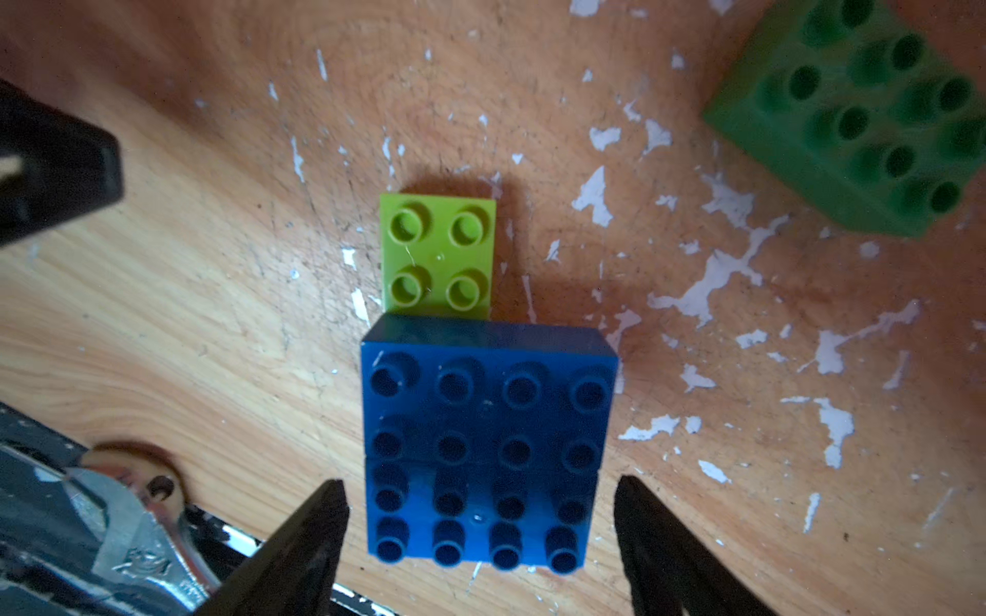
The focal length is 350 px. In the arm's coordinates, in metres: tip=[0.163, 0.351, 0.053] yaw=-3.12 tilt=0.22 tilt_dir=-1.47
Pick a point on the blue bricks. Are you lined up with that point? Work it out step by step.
Blue bricks: at (488, 443)
Going straight down, the gripper lands at: (486, 485)
Gap right in the picture ≈ 0.000 m
Gap up in the picture ≈ 0.014 m
Picture right, in the arm's axes = (cos(yaw), sin(yaw)) = (cos(-3.12), sin(-3.12)) = (-1.000, -0.022)
Picture up, in the arm's axes = (-sin(yaw), cos(yaw)) = (0.022, -1.000)
Move = gap right · picture right + gap up · picture up = 0.000 · (-1.000, -0.022) + 0.014 · (0.022, -1.000) = (0.000, -0.014) m
New position = tip + move = (0.163, 0.351) + (0.000, -0.014) = (0.163, 0.337) m
Length of the move = √(0.000² + (-0.014)²) = 0.014 m
Lined up (within 0.02 m)? 0.014 < 0.02, so yes
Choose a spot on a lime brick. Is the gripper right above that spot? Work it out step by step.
Lime brick: at (438, 250)
Going straight down, the gripper lands at: (486, 485)
Gap right in the picture ≈ -0.015 m
Gap up in the picture ≈ 0.061 m
Picture right, in the arm's axes = (cos(yaw), sin(yaw)) = (cos(-3.12), sin(-3.12)) = (-1.000, -0.022)
Picture up, in the arm's axes = (-sin(yaw), cos(yaw)) = (0.022, -1.000)
Move = gap right · picture right + gap up · picture up = -0.015 · (-1.000, -0.022) + 0.061 · (0.022, -1.000) = (0.016, -0.061) m
New position = tip + move = (0.163, 0.351) + (0.016, -0.061) = (0.179, 0.290) m
Length of the move = √(0.016² + (-0.061)²) = 0.063 m
Lined up (within 0.02 m)? 0.063 ≥ 0.02, so no
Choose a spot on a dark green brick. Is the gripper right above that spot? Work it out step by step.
Dark green brick: at (864, 112)
Going straight down, the gripper lands at: (486, 485)
Gap right in the picture ≈ 0.093 m
Gap up in the picture ≈ 0.094 m
Picture right, in the arm's axes = (cos(yaw), sin(yaw)) = (cos(-3.12), sin(-3.12)) = (-1.000, -0.022)
Picture up, in the arm's axes = (-sin(yaw), cos(yaw)) = (0.022, -1.000)
Move = gap right · picture right + gap up · picture up = 0.093 · (-1.000, -0.022) + 0.094 · (0.022, -1.000) = (-0.091, -0.096) m
New position = tip + move = (0.163, 0.351) + (-0.091, -0.096) = (0.072, 0.255) m
Length of the move = √((-0.091)² + (-0.096)²) = 0.132 m
Lined up (within 0.02 m)? 0.132 ≥ 0.02, so no
